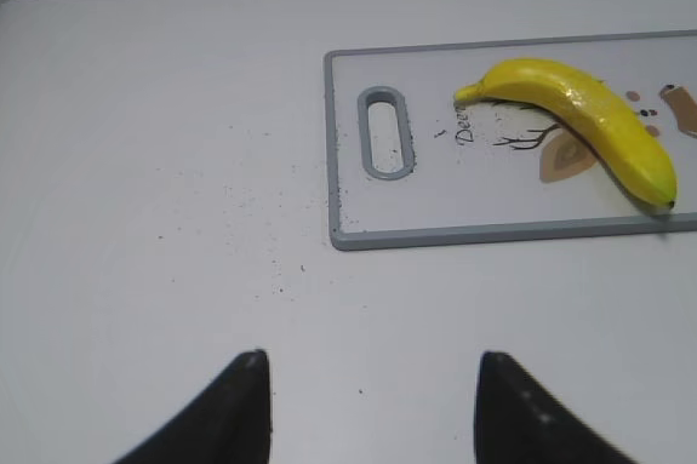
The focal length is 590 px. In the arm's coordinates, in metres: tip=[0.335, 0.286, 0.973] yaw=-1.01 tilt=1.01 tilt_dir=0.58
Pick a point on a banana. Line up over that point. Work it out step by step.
Banana: at (556, 86)
Spot straight below the gripper: below the picture
Gap right in the picture ≈ 0.141 m
Gap up in the picture ≈ 0.334 m
Picture right, in the arm's axes = (cos(yaw), sin(yaw)) = (cos(-1.01), sin(-1.01)) = (0.532, -0.847)
Picture up, in the arm's axes = (-sin(yaw), cos(yaw)) = (0.847, 0.532)
Move = gap right * picture right + gap up * picture up = 0.141 * (0.532, -0.847) + 0.334 * (0.847, 0.532) = (0.358, 0.058) m
New position = tip + move = (0.335, 0.286) + (0.358, 0.058) = (0.693, 0.344) m
Length of the move = sqrt(0.358^2 + 0.058^2) = 0.363 m
Already lined up (within 0.02 m)? 0.363 >= 0.02, so no
